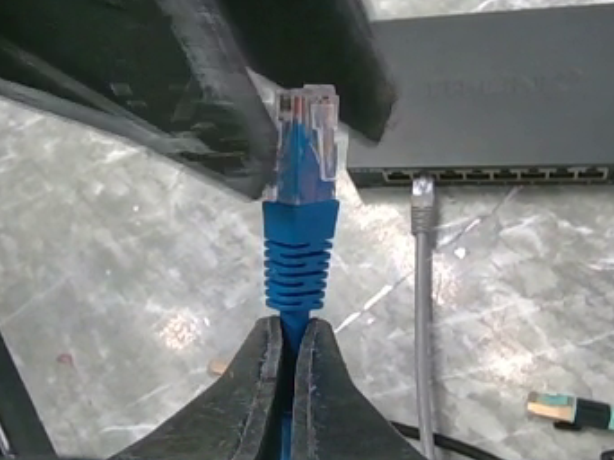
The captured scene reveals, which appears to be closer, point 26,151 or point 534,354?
point 534,354

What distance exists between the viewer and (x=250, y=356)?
115 millimetres

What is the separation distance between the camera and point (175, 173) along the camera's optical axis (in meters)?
0.460

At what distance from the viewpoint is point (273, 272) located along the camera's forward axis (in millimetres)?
138

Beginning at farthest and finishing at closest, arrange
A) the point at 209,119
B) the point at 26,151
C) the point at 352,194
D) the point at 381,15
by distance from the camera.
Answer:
the point at 26,151 → the point at 381,15 → the point at 352,194 → the point at 209,119

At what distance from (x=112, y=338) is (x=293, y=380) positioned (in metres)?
0.335

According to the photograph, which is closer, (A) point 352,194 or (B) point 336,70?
(B) point 336,70

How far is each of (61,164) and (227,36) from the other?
1.341 ft

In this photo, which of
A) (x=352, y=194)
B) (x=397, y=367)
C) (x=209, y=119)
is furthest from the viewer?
(x=352, y=194)

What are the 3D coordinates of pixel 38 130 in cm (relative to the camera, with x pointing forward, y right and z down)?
(50.9, -19.2, -7.1)

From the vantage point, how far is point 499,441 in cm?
34.3

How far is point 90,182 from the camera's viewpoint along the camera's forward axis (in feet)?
1.565

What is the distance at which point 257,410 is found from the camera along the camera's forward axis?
0.092m

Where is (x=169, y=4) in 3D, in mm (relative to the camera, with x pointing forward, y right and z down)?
(114, -22, -36)

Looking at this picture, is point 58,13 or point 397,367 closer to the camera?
point 58,13

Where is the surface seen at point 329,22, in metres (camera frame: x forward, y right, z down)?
(0.135, 0.004, -0.039)

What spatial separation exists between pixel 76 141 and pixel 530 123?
30.4 cm

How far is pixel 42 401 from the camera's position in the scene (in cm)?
42.5

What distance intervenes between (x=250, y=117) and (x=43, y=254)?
1.274 ft

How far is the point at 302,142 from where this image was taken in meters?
0.131

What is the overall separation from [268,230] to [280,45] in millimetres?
37

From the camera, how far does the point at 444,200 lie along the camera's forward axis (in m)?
0.399

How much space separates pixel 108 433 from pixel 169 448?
1.156 ft
